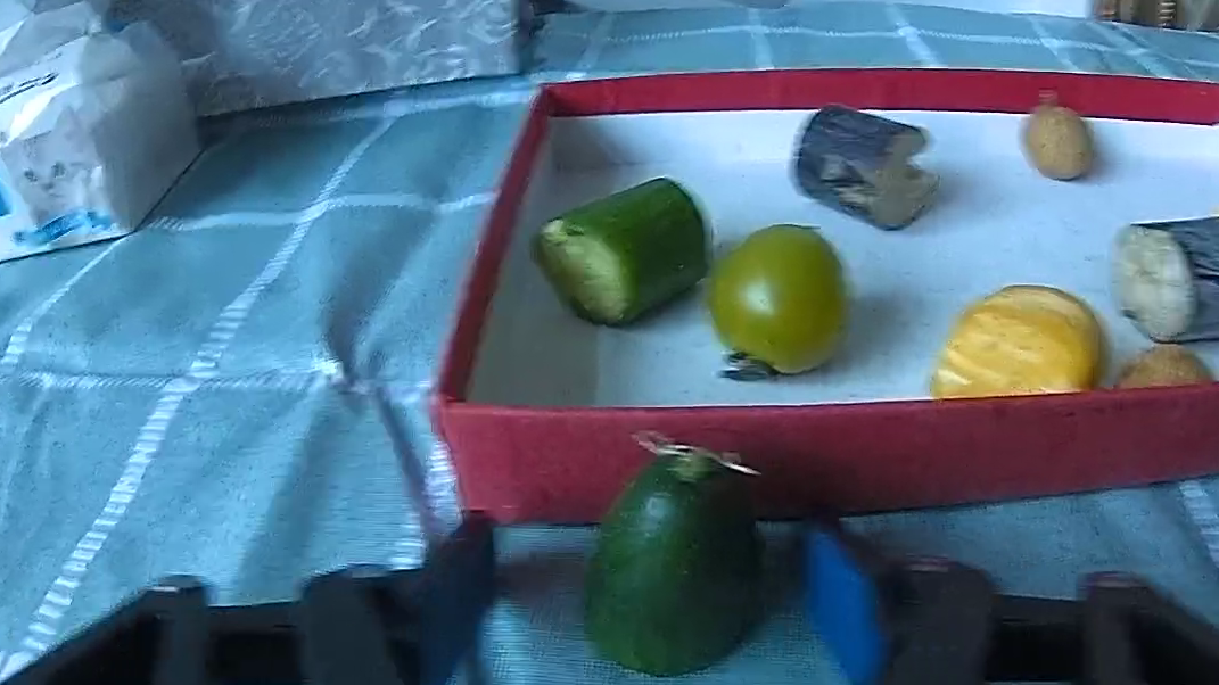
- the green fruit located at column 780, row 283 physical width: 3.3 centimeters
- viewer distance to the tissue pack located at column 15, row 130: 26.8 centimeters
